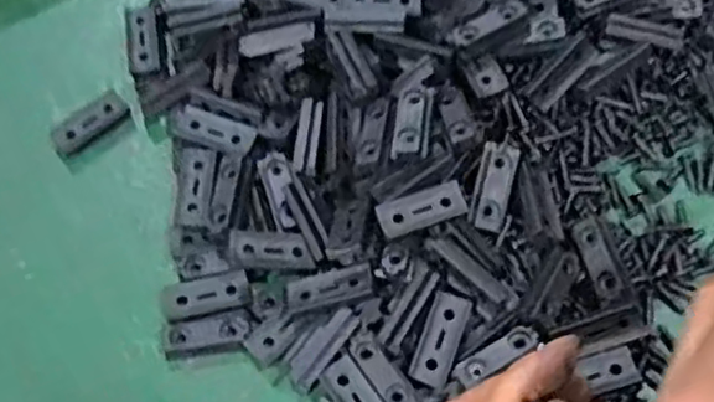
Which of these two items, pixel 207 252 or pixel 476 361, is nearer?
pixel 476 361

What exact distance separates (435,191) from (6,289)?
0.179 meters

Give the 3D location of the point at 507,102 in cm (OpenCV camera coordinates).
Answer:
(6.5, -4.3, 35.4)

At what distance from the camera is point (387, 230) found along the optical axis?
320 millimetres

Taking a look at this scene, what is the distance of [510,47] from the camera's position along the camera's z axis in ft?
1.160

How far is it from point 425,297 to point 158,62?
164 millimetres

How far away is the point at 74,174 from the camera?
1.195ft

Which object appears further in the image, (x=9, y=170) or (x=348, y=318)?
(x=9, y=170)

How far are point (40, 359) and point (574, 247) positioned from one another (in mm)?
215

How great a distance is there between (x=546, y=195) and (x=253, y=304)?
127mm

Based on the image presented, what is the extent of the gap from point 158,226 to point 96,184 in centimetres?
3.6

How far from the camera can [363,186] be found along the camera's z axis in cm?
33.8

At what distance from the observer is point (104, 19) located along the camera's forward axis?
1.299 ft

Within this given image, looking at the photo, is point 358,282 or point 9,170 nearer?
point 358,282

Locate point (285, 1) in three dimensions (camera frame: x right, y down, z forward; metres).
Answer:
(-0.033, -0.092, 0.381)

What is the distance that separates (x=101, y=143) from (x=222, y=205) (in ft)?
0.237

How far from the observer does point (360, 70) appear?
13.47 inches

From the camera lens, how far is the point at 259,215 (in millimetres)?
342

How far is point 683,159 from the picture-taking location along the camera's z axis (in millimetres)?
351

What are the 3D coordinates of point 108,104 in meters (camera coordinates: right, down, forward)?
(-0.112, -0.043, 0.372)

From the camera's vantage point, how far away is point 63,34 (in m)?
0.395
